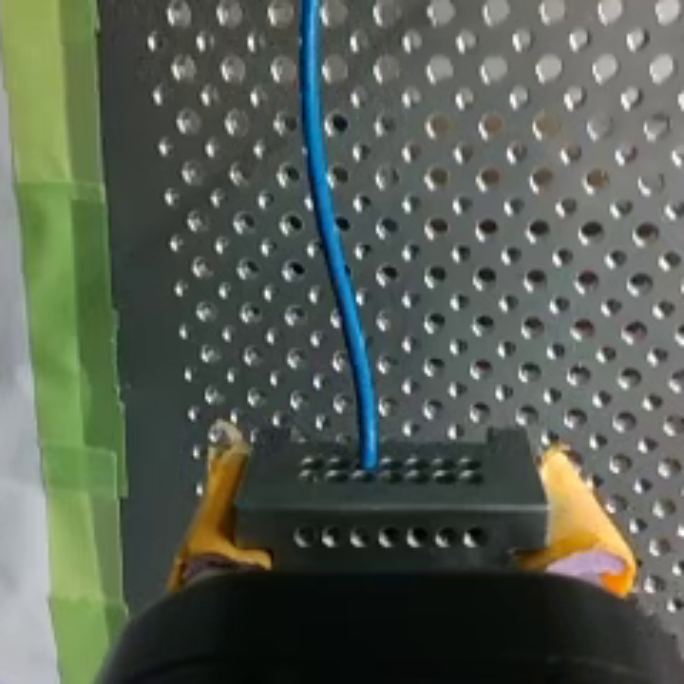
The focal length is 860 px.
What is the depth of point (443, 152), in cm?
33.1
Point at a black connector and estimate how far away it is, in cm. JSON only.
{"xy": [391, 528], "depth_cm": 11.0}
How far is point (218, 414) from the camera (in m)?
0.392
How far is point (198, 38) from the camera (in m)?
0.330
